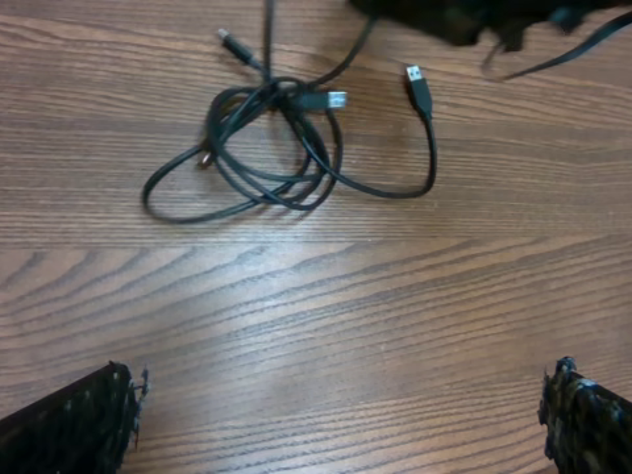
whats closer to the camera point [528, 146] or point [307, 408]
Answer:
Point [307, 408].
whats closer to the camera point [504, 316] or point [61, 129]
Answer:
Point [61, 129].
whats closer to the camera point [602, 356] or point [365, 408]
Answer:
Point [365, 408].
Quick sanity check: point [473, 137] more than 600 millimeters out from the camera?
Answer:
No.
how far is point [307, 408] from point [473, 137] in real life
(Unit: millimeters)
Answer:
Approx. 270 millimeters.
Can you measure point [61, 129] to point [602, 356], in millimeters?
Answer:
Approx. 478 millimeters.
